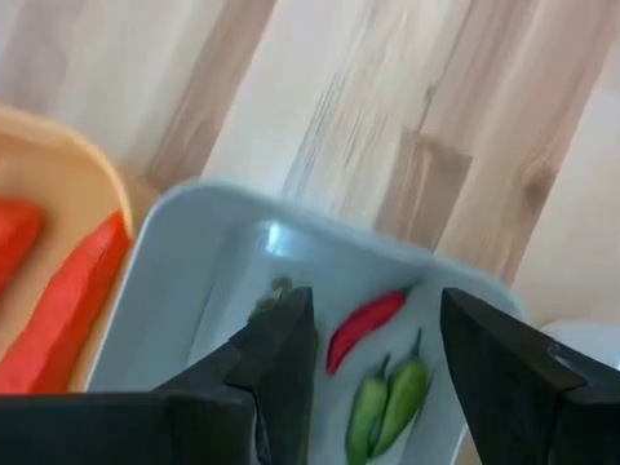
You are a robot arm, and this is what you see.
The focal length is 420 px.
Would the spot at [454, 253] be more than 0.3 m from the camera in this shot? No.
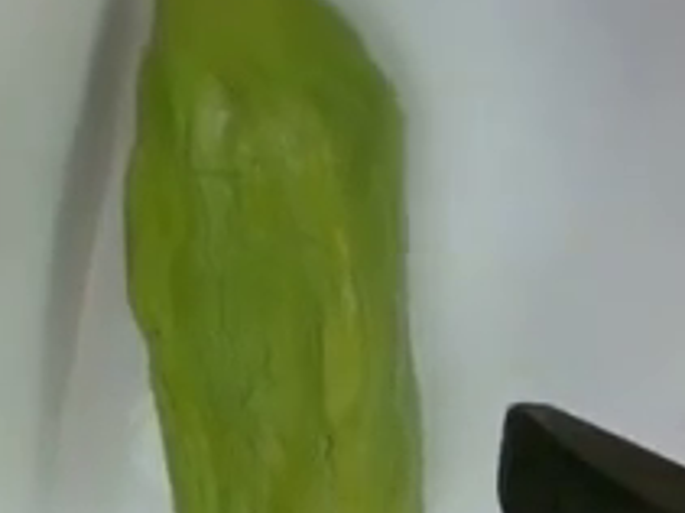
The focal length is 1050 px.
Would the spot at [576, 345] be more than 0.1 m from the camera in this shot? Yes.
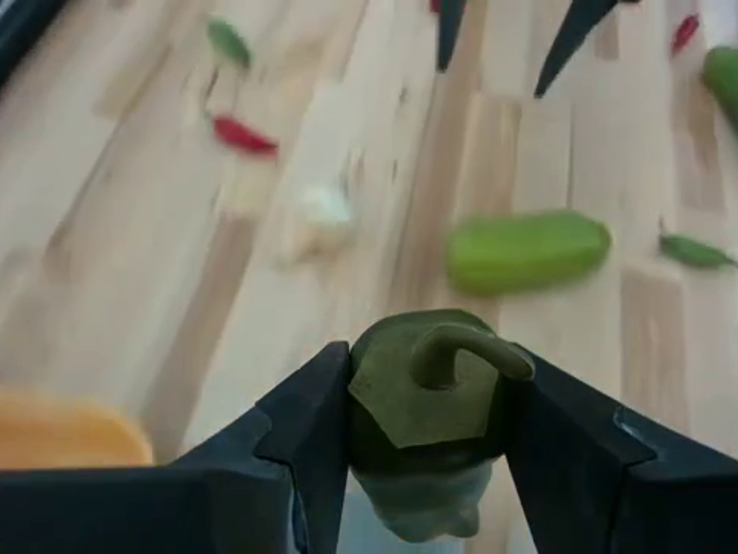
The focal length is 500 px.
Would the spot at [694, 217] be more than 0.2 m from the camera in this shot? Yes.
